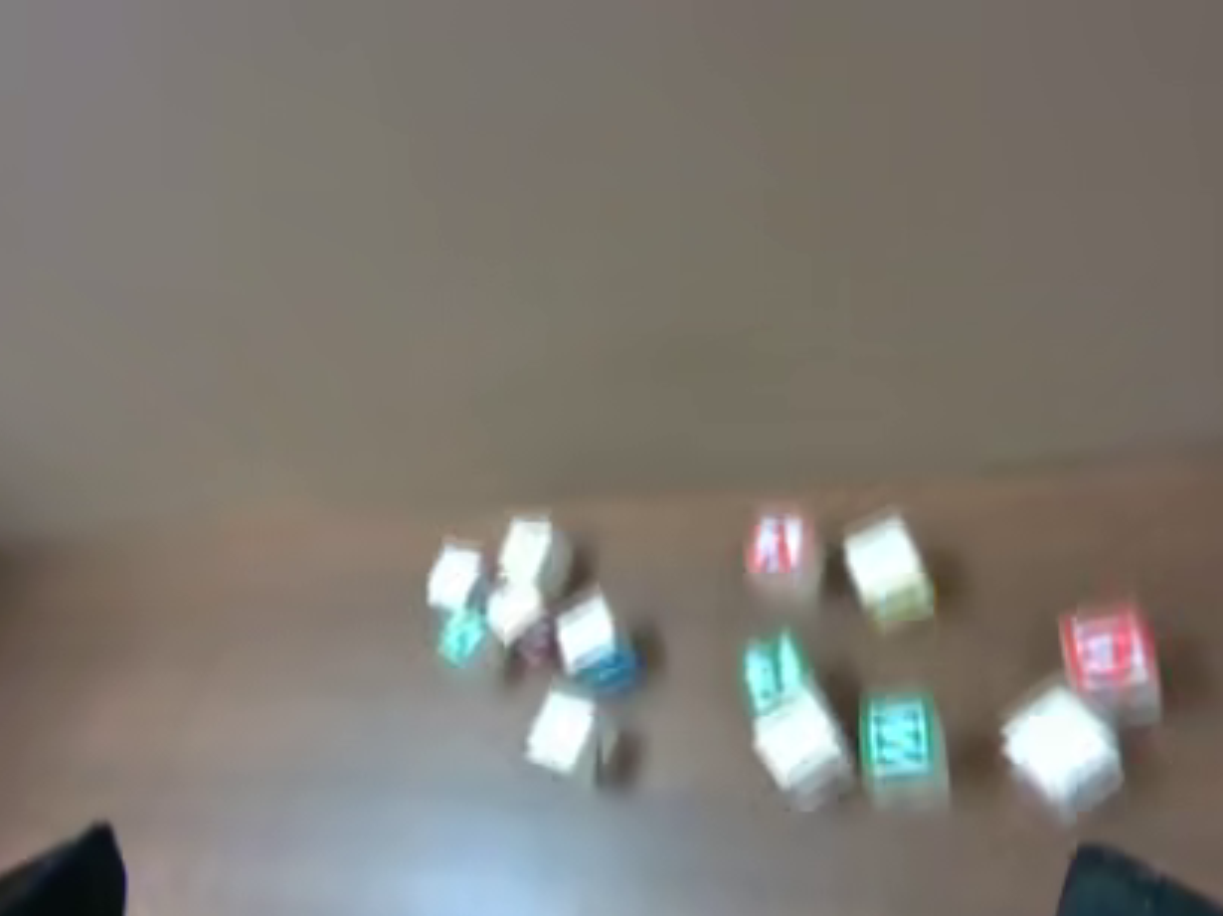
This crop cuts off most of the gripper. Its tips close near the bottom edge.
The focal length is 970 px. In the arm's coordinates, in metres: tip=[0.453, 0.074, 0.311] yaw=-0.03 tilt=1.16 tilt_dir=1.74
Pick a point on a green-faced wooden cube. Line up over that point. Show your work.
Green-faced wooden cube: pixel (902, 732)
Going straight down, the gripper lands: below the image
Offset right in the image ~ 0.004 m
Offset up in the image ~ 0.156 m
Image right, in the arm's axes = (cos(yaw), sin(yaw)) = (cos(-0.03), sin(-0.03)) = (1.000, -0.030)
Image up, in the arm's axes = (-sin(yaw), cos(yaw)) = (0.030, 1.000)
Move = offset right * image right + offset up * image up = 0.004 * (1.000, -0.030) + 0.156 * (0.030, 1.000) = (0.009, 0.156) m
Goal = tip + move = (0.453, 0.074) + (0.009, 0.156) = (0.462, 0.230) m
Distance to move = sqrt(0.009**2 + 0.156**2) = 0.156 m
Lined up before the move (within 0.02 m)? 0.156 >= 0.02, so no
